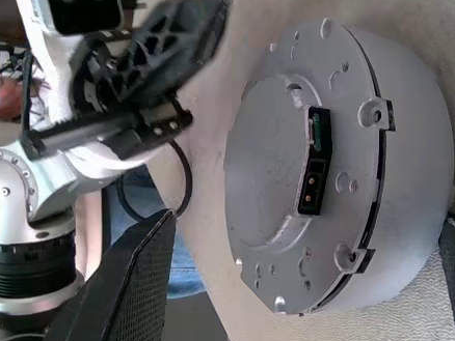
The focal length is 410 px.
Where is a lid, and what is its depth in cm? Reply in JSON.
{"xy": [290, 189], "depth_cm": 11.3}
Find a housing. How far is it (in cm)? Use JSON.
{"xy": [404, 195], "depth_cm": 9.6}
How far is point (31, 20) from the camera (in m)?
0.186
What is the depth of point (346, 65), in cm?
10.5
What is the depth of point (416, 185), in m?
0.097
